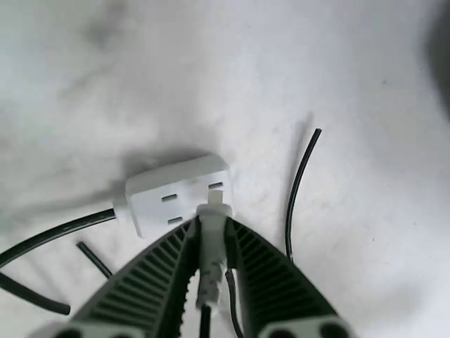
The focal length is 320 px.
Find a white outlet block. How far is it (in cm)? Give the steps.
Pixel: (163, 197)
Endpoints: (117, 219), (228, 173)
Size in pixels = √((228 - 117)² + (219 - 173)²) = 120 px
True size ≈ 6.3 cm
Depth = focal length · true size / size in pixels = 320 · 6.3 / 120 = 16.8 cm
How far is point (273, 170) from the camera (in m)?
0.182
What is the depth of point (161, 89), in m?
0.149
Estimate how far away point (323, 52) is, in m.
0.164
